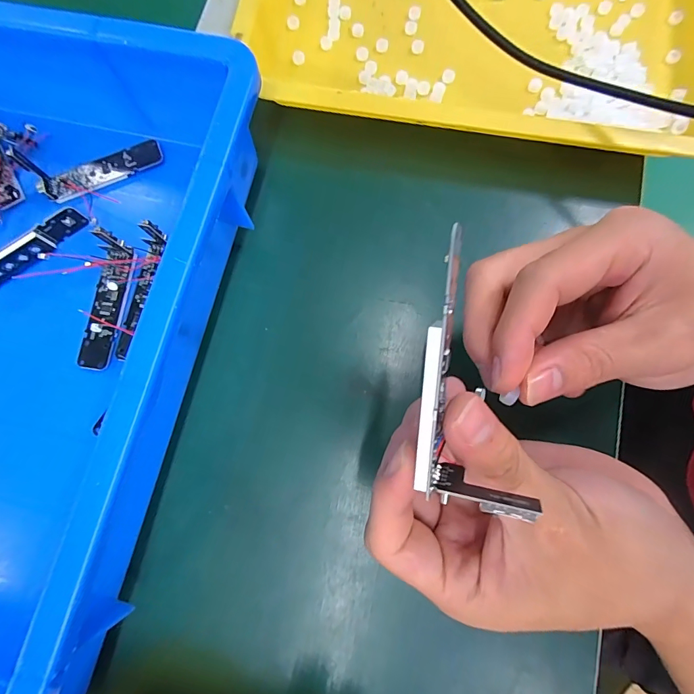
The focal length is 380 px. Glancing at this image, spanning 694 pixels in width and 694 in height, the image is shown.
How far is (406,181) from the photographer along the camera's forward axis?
0.264 m

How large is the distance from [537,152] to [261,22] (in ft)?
0.675

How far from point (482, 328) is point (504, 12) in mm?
283

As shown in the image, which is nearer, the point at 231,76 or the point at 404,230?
the point at 231,76

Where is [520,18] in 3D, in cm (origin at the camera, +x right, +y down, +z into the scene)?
(13.0, -24.5, 28.7)

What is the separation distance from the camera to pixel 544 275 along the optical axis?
0.139m

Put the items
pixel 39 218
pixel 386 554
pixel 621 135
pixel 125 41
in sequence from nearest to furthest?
pixel 386 554
pixel 125 41
pixel 621 135
pixel 39 218

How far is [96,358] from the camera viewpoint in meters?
0.235

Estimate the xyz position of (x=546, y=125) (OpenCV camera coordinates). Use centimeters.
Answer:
(12.1, -13.5, 23.4)

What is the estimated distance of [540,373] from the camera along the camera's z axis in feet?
0.456

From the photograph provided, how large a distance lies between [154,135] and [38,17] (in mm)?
73

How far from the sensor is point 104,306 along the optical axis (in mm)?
238

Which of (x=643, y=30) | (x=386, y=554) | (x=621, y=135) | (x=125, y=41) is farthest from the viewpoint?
(x=643, y=30)

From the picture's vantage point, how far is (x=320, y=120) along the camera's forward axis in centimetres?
25.0

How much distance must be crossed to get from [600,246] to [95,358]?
10.55 inches

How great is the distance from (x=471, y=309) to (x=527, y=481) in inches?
2.77

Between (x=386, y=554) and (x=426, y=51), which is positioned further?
(x=426, y=51)

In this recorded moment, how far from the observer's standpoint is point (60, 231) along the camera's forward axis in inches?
9.64

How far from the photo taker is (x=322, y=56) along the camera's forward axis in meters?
0.279

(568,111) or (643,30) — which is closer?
(568,111)

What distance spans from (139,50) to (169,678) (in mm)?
328

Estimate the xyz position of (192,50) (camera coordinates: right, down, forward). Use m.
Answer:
(-0.079, -0.152, 0.197)

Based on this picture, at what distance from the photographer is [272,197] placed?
0.868ft
